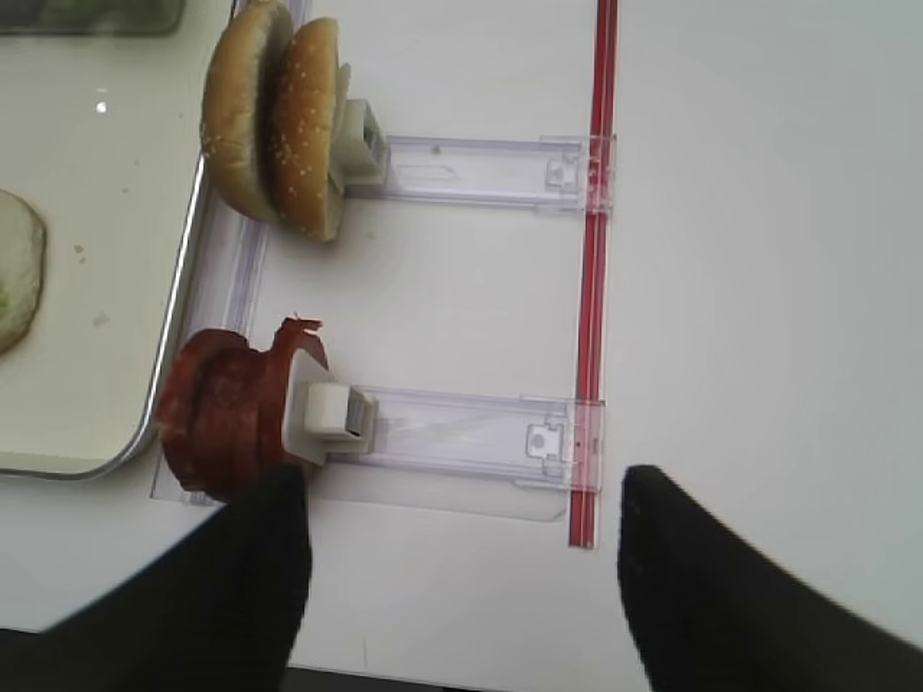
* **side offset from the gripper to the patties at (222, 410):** left 8.9cm
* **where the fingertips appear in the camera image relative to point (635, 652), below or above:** above
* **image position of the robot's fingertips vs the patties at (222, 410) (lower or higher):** lower
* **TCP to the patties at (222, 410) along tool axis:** 13.3cm
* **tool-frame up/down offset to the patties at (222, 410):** down 5.1cm
